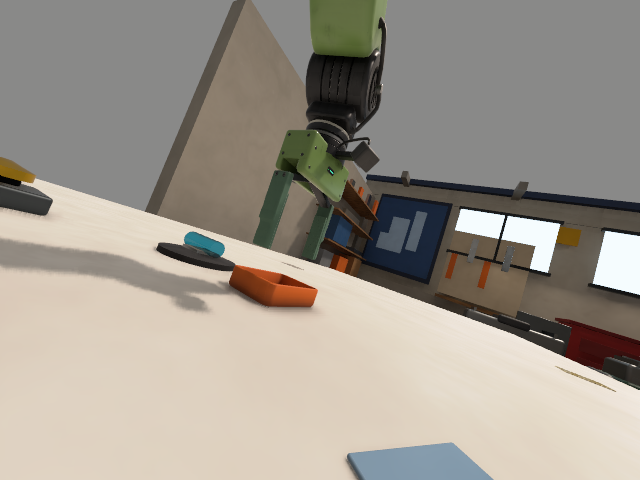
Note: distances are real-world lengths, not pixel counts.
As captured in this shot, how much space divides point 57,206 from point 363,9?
2.561 feet

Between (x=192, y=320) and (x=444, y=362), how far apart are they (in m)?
0.37

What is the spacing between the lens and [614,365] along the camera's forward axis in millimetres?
3229

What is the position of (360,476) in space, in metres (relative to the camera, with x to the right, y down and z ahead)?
(0.018, 0.107, 0.103)

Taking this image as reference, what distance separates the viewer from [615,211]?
548.5cm

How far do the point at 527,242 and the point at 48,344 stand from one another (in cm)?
811.0

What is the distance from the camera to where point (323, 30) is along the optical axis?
26.7 centimetres

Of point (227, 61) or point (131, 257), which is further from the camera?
point (227, 61)

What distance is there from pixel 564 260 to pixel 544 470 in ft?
26.79

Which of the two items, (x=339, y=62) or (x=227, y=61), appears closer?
(x=339, y=62)

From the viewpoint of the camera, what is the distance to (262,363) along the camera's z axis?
173 millimetres

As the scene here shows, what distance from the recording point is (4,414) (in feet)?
0.27

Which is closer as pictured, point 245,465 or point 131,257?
point 245,465

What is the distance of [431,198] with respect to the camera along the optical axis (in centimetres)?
748.9

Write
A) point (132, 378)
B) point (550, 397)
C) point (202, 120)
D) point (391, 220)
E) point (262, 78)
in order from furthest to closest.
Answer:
point (391, 220), point (262, 78), point (202, 120), point (550, 397), point (132, 378)

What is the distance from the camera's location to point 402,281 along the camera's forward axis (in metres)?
7.34

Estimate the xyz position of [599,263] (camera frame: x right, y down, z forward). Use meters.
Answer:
(6.501, 0.547, 5.306)

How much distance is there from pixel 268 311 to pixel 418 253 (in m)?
7.46

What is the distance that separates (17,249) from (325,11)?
0.40m

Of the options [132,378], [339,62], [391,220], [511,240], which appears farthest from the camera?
[391,220]

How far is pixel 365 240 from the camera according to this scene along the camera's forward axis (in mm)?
8228

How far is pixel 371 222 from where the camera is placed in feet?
27.18

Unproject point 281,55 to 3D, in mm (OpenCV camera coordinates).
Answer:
(-586, -2806, 3470)
